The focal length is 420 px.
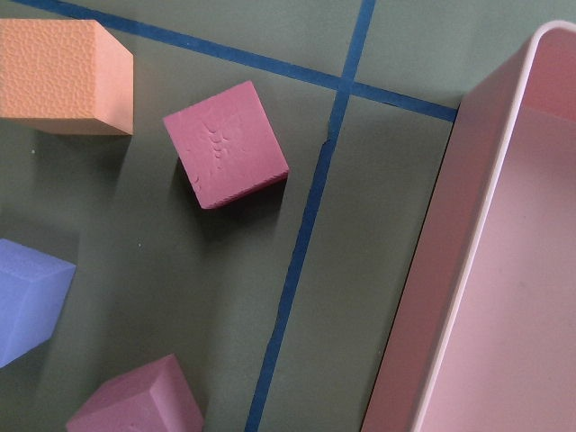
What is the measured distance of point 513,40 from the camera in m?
0.302

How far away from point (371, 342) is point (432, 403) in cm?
6.6

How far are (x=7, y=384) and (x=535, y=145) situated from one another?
427mm

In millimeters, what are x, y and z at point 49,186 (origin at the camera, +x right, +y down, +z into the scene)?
(-172, -20, 298)

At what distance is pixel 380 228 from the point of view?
0.306 metres

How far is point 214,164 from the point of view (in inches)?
9.73

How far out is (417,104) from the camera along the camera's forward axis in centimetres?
30.2

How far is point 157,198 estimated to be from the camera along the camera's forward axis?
11.82 inches

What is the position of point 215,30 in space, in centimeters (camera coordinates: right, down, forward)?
(-5.2, -13.1, 29.6)

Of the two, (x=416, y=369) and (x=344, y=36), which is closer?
(x=416, y=369)

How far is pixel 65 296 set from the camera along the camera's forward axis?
301 mm

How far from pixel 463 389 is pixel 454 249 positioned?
144mm

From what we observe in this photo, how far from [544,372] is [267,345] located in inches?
8.30

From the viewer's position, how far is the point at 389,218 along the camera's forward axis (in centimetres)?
30.6

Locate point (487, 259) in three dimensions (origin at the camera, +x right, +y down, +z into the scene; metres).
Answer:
(0.148, 0.034, 0.308)

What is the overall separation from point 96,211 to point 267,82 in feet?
0.507

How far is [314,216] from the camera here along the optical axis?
30.4 centimetres

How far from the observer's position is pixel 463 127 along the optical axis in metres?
0.280

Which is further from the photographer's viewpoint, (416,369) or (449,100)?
(449,100)

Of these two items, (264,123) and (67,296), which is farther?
(67,296)

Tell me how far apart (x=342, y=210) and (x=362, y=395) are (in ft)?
0.462
